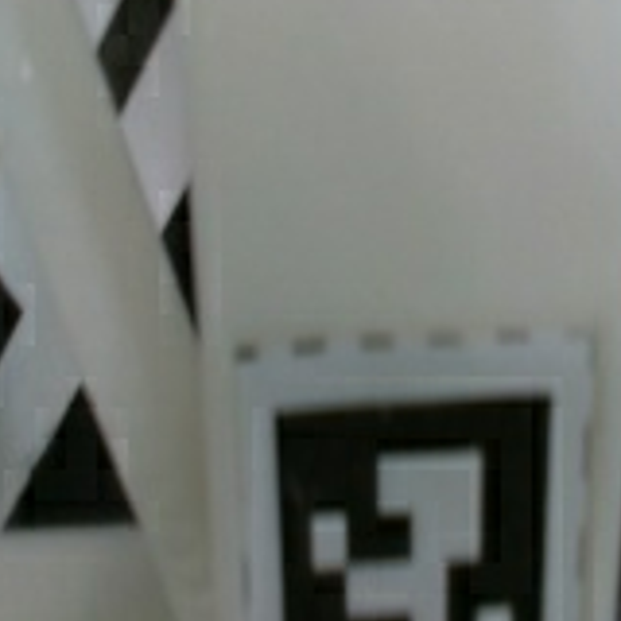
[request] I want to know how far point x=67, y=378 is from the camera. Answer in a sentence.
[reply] From the viewpoint of this photo, point x=67, y=378 is 10.6 centimeters away.
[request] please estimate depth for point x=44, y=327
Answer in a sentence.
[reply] Looking through the camera, point x=44, y=327 is about 10.4 centimeters away.
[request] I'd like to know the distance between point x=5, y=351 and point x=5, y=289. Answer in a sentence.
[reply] The segment joining point x=5, y=351 and point x=5, y=289 has a length of 0.6 centimeters.
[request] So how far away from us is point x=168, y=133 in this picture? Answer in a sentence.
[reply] Measured from the camera, point x=168, y=133 is 9.8 centimeters away.
